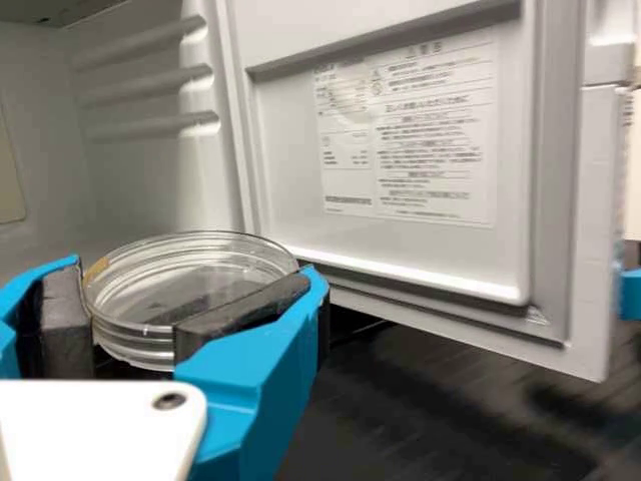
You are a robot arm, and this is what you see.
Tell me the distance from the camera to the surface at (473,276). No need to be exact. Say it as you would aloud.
thirty centimetres

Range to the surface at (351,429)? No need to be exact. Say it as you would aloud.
thirty centimetres

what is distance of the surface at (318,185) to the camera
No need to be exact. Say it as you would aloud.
thirty-nine centimetres

